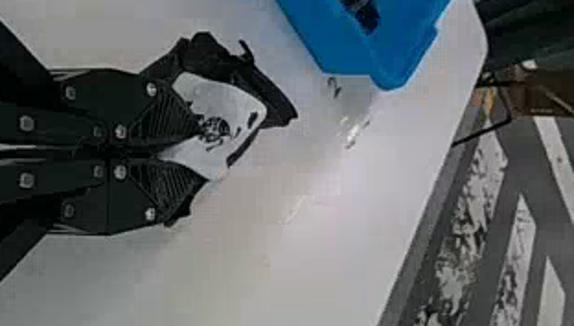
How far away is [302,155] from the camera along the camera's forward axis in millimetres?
343

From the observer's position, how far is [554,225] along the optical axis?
3.400m

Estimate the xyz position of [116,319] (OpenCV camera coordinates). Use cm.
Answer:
(-9.4, 8.7, 23.5)

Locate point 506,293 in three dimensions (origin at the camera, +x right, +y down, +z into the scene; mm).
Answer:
(1428, 851, 2488)

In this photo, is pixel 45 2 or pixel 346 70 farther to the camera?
pixel 346 70

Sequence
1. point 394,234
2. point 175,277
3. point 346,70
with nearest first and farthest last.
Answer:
point 175,277 → point 346,70 → point 394,234

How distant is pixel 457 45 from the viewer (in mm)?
581

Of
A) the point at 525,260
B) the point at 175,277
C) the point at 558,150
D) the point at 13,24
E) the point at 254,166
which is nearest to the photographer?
the point at 13,24

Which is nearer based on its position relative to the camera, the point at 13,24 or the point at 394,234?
the point at 13,24

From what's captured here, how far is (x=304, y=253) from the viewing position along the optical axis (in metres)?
0.333

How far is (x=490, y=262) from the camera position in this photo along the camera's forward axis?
7.775ft

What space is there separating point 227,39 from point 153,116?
142mm

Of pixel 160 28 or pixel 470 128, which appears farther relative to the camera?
pixel 470 128

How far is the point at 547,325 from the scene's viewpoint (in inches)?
114.91

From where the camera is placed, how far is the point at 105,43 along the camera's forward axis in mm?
246

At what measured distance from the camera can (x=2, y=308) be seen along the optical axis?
204 millimetres

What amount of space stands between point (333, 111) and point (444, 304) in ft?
6.177

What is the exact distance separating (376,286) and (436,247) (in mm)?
1722

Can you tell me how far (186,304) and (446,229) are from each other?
2.006 m

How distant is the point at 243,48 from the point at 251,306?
7.37 inches

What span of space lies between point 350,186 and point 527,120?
3531 millimetres

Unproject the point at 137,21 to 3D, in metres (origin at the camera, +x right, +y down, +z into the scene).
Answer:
(-0.095, -0.090, 0.260)

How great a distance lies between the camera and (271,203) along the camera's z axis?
0.316m
